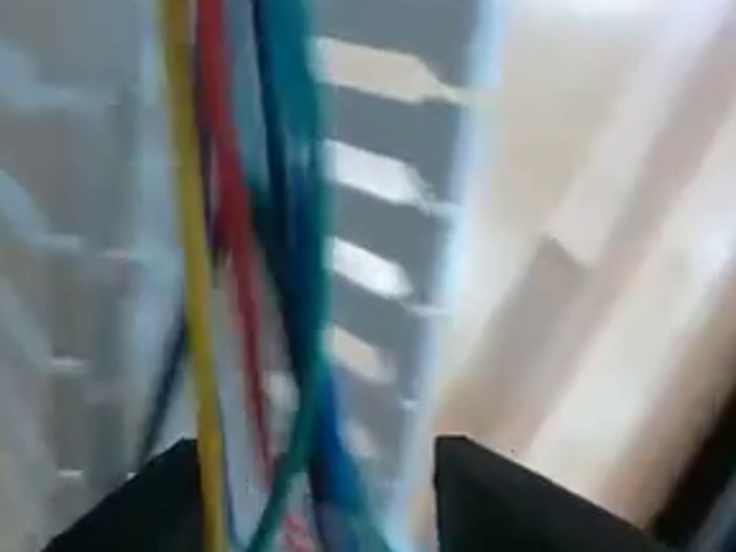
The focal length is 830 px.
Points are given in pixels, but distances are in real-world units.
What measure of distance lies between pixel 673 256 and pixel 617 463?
0.07 meters

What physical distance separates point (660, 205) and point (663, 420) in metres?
0.09

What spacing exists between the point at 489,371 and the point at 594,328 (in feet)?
0.13

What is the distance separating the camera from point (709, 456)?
1.037ft

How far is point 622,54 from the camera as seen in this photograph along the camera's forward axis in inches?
7.19

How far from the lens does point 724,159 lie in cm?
22.8

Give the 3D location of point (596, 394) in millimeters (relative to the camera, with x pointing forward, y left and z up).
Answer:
(240, -63, -34)

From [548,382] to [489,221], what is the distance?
61mm

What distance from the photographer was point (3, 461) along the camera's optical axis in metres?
0.12

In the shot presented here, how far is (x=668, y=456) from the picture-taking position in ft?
0.96

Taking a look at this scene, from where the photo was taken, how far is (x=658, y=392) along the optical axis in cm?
26.5

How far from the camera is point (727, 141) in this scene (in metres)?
0.23

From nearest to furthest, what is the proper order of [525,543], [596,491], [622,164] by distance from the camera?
[525,543], [622,164], [596,491]

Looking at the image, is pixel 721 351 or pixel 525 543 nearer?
pixel 525 543

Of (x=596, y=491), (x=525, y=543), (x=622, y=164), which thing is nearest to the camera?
(x=525, y=543)

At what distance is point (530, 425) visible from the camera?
22.4 cm

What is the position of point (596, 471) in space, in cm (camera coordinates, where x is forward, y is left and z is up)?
(26.2, -7.0, -6.1)

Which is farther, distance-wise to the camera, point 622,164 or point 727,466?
point 727,466

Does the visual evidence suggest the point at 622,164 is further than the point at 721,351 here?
No

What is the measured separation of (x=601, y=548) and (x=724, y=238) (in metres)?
0.19

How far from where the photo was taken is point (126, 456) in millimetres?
129

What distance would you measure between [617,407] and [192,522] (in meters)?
0.19

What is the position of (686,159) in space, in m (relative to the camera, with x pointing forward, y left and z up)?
(0.217, -0.077, 0.028)
